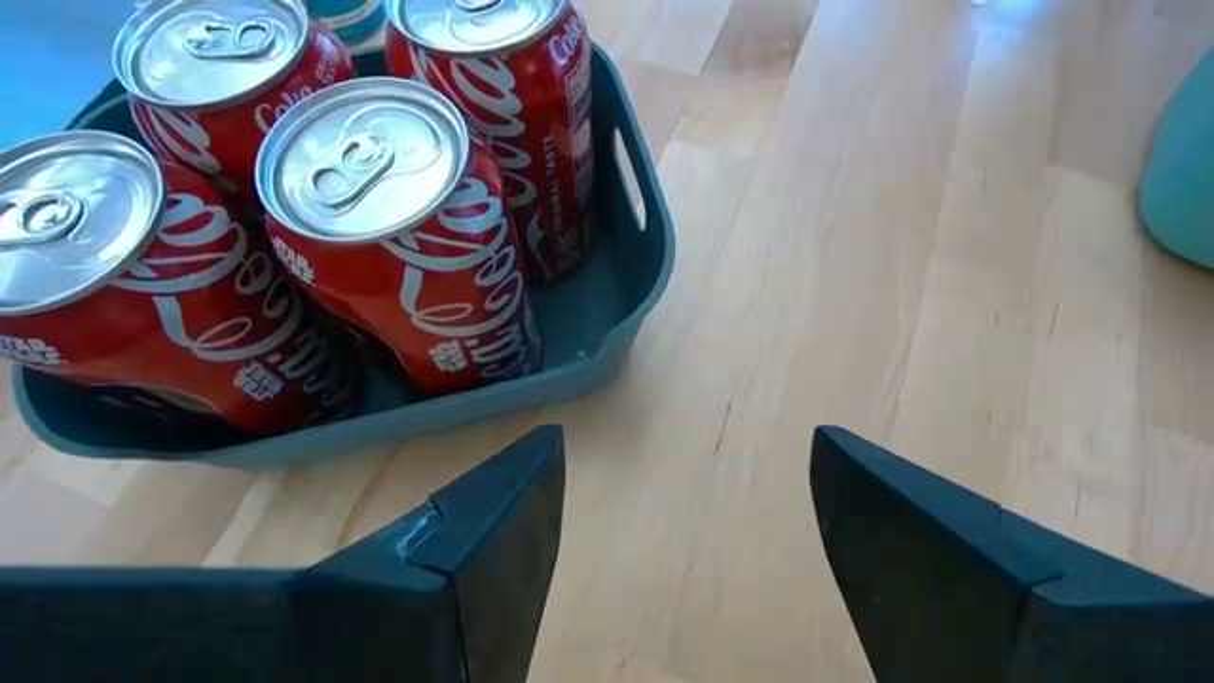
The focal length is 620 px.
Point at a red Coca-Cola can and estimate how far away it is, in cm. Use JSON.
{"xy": [389, 230], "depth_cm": 14.7}
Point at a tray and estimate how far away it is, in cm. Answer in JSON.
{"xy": [592, 310], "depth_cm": 27.3}
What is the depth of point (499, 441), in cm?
25.3
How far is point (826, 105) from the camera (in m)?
0.33
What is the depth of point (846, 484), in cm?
8.8
